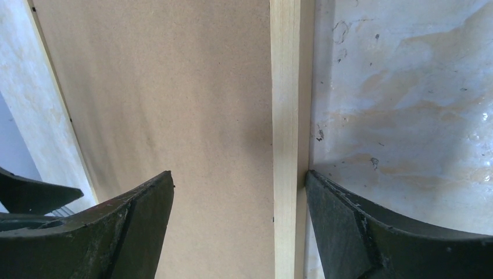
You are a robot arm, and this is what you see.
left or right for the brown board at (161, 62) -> Pretty sure it's left.
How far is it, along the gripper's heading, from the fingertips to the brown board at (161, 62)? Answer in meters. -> 0.091 meters from the fingertips.
